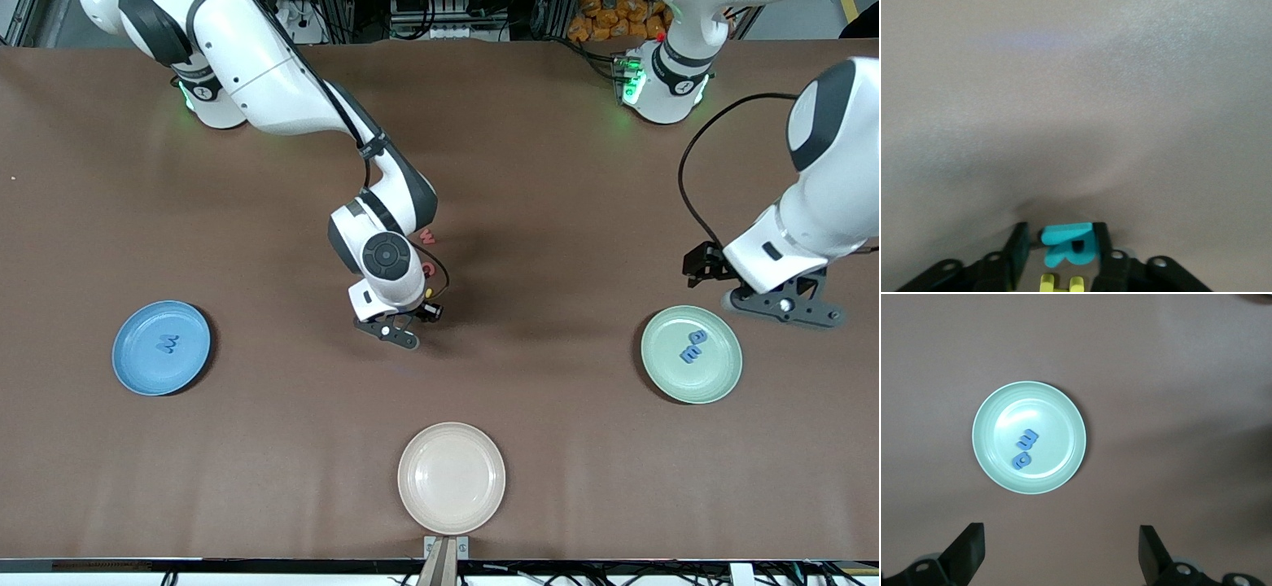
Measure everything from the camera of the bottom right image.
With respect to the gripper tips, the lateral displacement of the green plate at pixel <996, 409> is 14 cm left.
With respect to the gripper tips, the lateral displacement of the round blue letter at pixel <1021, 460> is 10 cm left.
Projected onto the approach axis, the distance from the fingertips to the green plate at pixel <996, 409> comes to 31 cm.
